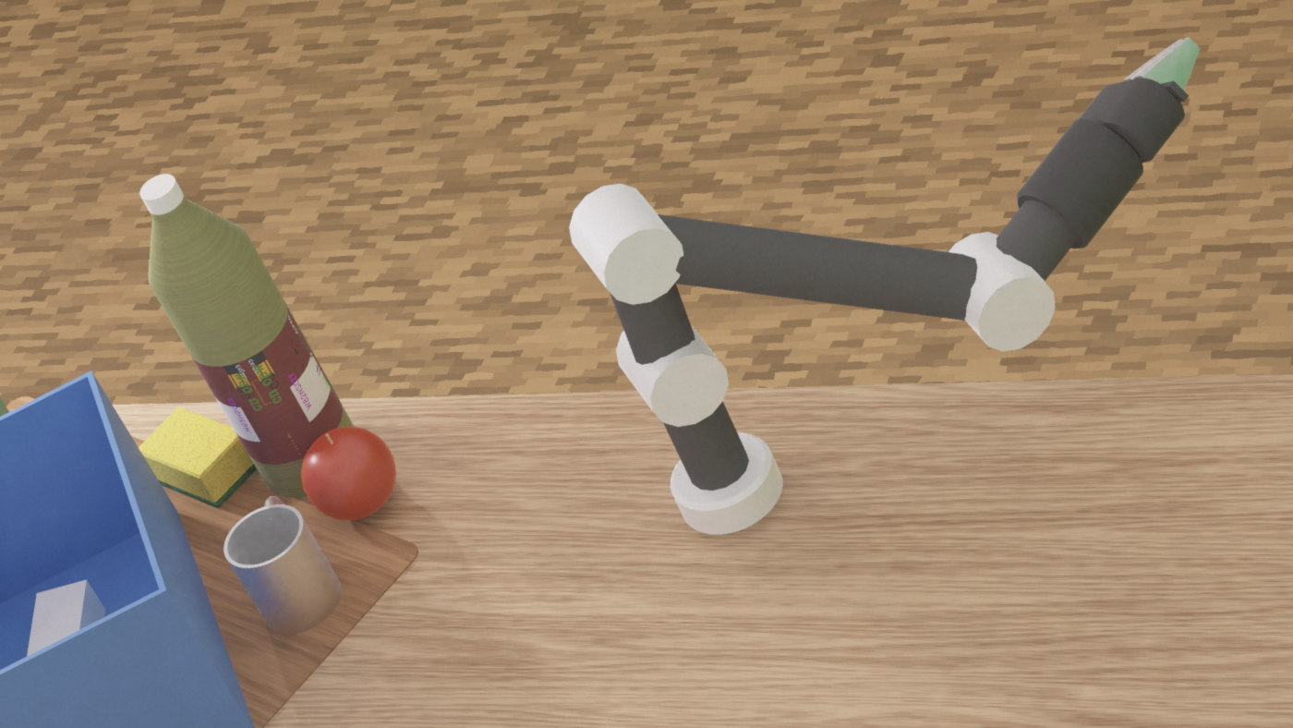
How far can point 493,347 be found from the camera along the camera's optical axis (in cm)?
435.3

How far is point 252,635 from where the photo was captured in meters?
2.899

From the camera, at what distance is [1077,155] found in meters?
2.699

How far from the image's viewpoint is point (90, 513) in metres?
3.010

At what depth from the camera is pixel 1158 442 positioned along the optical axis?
8.881 ft

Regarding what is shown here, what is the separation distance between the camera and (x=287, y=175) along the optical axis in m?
4.765

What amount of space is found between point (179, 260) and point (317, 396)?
7.24 inches

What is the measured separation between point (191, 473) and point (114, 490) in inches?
2.55

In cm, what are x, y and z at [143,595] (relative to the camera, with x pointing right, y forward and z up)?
(-41.4, 297.7, -19.1)

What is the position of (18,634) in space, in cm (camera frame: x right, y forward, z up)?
(-52.1, 299.6, -22.4)

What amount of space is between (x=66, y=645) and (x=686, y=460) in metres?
0.489

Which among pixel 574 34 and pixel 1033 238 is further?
pixel 574 34

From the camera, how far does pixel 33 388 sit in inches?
181.74

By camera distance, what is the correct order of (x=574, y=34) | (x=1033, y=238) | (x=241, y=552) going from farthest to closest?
(x=574, y=34) > (x=241, y=552) > (x=1033, y=238)

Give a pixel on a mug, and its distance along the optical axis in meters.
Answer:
[283, 568], 2.838 meters

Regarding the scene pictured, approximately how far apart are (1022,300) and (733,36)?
202.5 centimetres

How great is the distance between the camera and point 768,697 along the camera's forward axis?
2653 mm

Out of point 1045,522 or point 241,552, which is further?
point 241,552
